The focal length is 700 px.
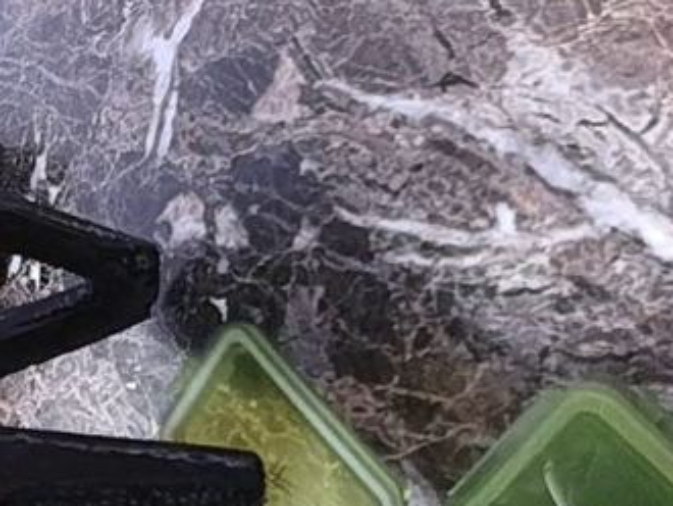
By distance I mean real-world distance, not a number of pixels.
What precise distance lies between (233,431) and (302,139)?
2.20 inches

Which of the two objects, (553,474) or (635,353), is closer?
(553,474)

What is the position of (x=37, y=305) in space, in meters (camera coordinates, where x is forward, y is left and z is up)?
(0.143, 0.065, -0.011)

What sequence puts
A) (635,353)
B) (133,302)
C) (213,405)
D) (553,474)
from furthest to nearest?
1. (133,302)
2. (213,405)
3. (635,353)
4. (553,474)

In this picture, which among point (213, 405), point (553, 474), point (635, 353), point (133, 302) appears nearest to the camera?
point (553, 474)

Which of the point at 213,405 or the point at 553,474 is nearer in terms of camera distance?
the point at 553,474

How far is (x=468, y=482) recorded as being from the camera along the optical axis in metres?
0.083

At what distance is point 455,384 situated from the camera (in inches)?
4.38

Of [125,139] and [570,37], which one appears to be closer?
[570,37]

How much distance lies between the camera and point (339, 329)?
0.125 meters

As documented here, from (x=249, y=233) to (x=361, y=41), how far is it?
4.4 cm

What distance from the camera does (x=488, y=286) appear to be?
0.109 metres

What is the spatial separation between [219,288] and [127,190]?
0.132 feet

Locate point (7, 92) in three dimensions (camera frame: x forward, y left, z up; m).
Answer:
(0.207, 0.107, 0.053)

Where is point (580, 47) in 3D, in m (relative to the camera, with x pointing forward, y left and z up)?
(0.103, -0.038, 0.033)

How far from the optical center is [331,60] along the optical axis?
0.130 metres

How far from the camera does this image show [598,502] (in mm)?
71

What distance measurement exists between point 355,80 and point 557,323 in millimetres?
58

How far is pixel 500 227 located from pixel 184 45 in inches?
3.52

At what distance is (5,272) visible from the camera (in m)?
0.198

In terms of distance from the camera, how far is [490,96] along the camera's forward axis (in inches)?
4.37

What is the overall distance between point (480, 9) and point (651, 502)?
0.083m

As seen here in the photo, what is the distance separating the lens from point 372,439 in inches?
4.70
